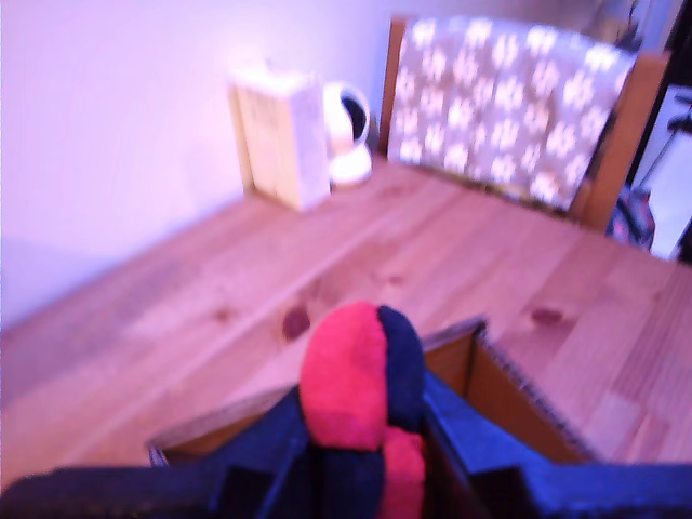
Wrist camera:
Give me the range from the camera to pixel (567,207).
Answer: 583 mm
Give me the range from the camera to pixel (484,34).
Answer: 581 mm
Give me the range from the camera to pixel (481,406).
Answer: 232 mm
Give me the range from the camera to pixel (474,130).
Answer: 618 mm
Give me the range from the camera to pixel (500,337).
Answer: 433 mm
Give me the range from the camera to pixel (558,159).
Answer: 570 mm
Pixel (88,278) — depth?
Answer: 513 mm
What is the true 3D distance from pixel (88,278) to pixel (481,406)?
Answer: 441 mm
